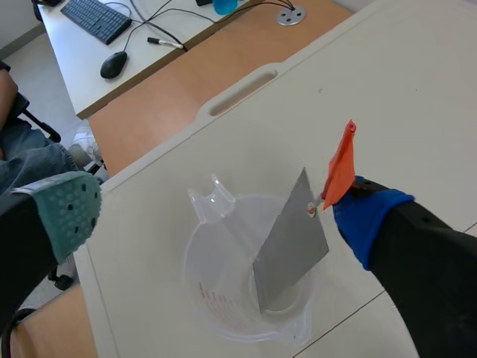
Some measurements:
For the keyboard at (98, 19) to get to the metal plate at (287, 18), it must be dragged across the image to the right.
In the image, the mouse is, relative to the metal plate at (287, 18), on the left.
